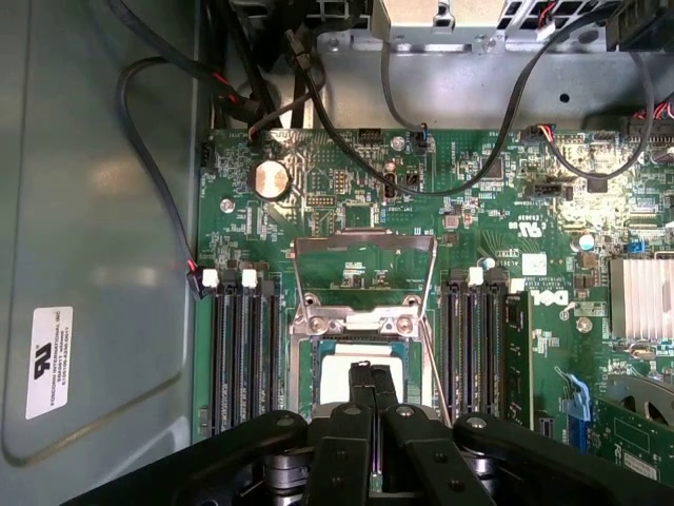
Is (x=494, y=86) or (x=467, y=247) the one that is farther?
(x=494, y=86)

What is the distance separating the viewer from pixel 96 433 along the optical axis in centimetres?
14.2

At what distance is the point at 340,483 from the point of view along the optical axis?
0.074 meters

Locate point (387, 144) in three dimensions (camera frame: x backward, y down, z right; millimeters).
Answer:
(-232, -63, 28)

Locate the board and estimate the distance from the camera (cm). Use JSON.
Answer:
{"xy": [474, 227], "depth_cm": 22.8}

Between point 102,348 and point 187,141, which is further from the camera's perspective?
point 187,141

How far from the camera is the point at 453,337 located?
0.221 m

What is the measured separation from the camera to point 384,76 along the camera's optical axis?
0.168 meters

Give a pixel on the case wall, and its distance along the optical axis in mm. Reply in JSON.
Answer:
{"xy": [96, 210], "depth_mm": 141}

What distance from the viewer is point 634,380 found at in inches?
7.18

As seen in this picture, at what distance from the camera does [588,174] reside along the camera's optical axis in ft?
0.704

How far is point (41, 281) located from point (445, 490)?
11.7 centimetres

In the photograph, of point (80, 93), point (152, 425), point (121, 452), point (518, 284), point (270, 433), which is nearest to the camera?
point (270, 433)

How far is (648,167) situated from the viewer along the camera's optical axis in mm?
227

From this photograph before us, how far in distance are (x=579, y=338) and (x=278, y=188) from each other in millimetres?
183

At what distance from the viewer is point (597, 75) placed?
9.65 inches

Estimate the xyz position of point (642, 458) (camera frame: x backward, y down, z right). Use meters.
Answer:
(-0.170, 0.083, 0.127)

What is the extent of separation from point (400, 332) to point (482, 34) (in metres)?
0.141

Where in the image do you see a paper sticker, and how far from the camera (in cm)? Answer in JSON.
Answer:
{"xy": [47, 361], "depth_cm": 11.9}

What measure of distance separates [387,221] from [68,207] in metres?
0.151
